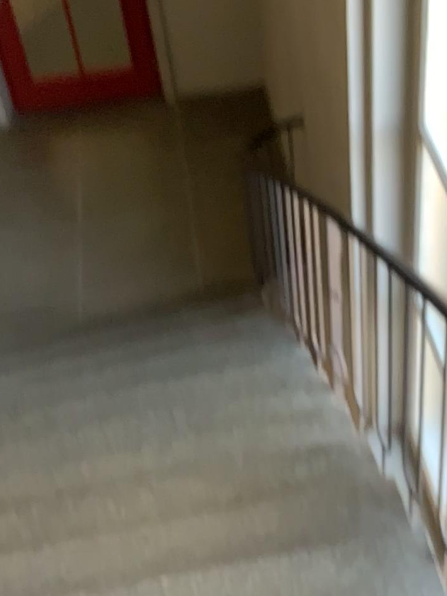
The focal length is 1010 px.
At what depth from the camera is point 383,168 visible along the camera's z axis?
12.7ft

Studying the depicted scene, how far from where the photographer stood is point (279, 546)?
2980mm

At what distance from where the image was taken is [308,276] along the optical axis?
4.24m

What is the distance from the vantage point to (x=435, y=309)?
234 cm

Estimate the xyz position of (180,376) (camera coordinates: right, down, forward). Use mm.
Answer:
(-196, 358, 4637)

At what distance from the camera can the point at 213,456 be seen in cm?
370

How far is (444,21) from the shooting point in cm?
344

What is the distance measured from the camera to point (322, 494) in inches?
128

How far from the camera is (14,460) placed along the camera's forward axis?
12.9 ft

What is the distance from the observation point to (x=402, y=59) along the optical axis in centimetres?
355
